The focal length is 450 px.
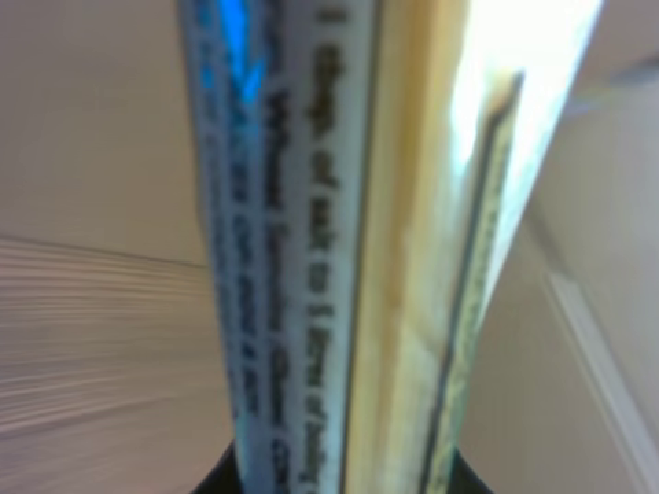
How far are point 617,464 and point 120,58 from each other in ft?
2.350

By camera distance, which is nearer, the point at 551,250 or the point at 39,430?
the point at 39,430

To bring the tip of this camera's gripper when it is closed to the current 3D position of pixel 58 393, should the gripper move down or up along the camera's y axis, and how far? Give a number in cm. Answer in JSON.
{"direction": "down", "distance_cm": 8.8}

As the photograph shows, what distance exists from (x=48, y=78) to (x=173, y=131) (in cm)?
10.0

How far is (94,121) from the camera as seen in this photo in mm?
325

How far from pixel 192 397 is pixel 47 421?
6.49 inches

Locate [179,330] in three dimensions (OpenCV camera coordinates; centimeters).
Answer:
(-17.8, 9.9, 53.4)

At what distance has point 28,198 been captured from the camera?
0.375 m

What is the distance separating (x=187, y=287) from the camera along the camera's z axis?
1.909 ft

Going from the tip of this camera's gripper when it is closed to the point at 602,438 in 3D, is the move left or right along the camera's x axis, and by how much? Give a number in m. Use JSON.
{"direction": "right", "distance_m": 0.366}

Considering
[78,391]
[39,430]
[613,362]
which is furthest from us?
[613,362]

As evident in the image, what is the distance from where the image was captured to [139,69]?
29.8cm

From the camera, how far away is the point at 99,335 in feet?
1.427

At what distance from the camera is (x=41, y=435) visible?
35.0 cm

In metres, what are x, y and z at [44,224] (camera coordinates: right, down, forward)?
(-0.262, -0.021, 0.414)

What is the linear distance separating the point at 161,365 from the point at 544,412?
1.717 ft

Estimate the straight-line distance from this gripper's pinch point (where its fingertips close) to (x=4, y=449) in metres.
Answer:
0.349

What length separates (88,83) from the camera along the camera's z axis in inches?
11.53

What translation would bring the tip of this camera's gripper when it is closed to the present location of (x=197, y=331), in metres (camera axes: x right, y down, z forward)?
(-0.167, 0.071, 0.464)

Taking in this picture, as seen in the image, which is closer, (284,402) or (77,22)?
(284,402)

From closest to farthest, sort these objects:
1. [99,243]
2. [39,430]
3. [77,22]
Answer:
[77,22], [39,430], [99,243]

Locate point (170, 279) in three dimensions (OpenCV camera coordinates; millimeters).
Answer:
(-198, 40, 562)

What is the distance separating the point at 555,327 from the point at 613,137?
29.7cm

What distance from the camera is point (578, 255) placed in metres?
0.645

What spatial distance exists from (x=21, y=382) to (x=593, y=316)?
67.4 centimetres

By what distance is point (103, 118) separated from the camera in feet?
1.071

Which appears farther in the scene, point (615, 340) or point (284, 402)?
point (615, 340)
